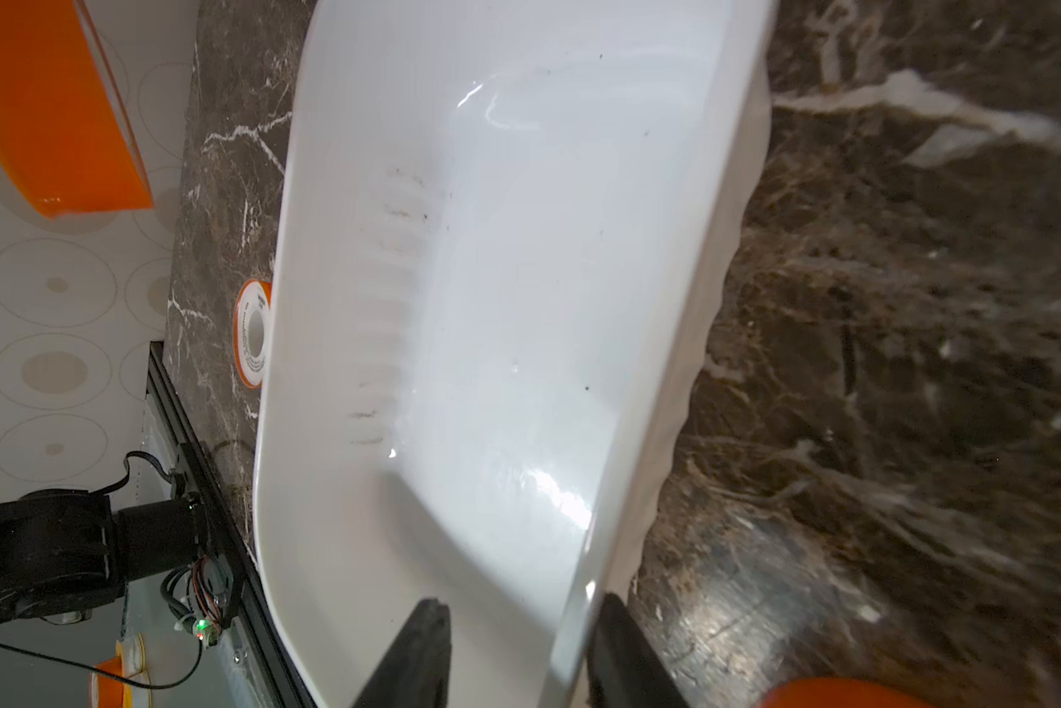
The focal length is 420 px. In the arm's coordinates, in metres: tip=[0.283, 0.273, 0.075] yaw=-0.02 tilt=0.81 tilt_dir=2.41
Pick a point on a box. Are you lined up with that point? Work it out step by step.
Box: at (504, 260)
Spot straight below the gripper: (634, 541)
Offset right in the image ≈ -0.051 m
Offset up in the image ≈ 0.096 m
Image right, in the arm's axes = (cos(yaw), sin(yaw)) = (cos(-0.02), sin(-0.02)) = (1.000, -0.020)
Image up, in the arm's axes = (-sin(yaw), cos(yaw)) = (0.020, 1.000)
Move = offset right × image right + offset up × image up = -0.051 × (1.000, -0.020) + 0.096 × (0.020, 1.000) = (-0.049, 0.097) m
New position = tip + move = (0.283, 0.273) + (-0.049, 0.097) = (0.234, 0.370) m
Length of the move = √((-0.049)² + 0.097²) = 0.109 m
Lined up (within 0.02 m)? 0.109 ≥ 0.02, so no
